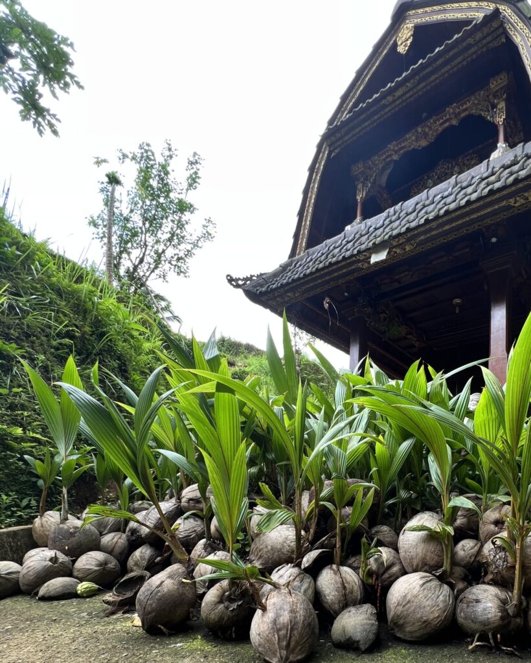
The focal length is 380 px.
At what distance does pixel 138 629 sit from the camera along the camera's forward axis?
104cm

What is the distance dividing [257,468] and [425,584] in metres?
0.68

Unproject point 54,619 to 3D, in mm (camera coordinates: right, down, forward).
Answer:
(-623, 850, 1132)

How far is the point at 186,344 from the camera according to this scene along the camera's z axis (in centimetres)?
566

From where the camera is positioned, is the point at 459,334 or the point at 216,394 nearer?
the point at 216,394

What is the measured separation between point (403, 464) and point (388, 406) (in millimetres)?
369

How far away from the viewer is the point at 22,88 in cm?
279

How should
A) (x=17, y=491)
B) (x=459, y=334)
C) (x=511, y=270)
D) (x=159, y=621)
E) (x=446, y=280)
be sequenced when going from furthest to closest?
(x=459, y=334) → (x=446, y=280) → (x=511, y=270) → (x=17, y=491) → (x=159, y=621)

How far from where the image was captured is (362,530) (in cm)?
115

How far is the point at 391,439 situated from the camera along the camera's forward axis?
1234 mm

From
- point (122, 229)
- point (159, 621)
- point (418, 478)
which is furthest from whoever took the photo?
point (122, 229)

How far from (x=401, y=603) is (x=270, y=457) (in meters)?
0.62

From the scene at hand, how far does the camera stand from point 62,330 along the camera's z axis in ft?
10.3

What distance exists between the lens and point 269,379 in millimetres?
8242

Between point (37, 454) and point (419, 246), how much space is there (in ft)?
9.71

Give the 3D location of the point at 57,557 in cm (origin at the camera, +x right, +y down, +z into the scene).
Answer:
(-78, 84, 143)

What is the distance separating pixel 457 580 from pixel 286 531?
0.45 m

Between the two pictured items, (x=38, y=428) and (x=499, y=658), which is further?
(x=38, y=428)

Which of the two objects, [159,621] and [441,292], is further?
[441,292]

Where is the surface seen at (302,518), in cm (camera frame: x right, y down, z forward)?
(11, 54, 111)

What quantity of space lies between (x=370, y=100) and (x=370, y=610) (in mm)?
4002

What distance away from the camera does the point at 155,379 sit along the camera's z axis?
1.09 metres

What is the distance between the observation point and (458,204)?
2582 millimetres
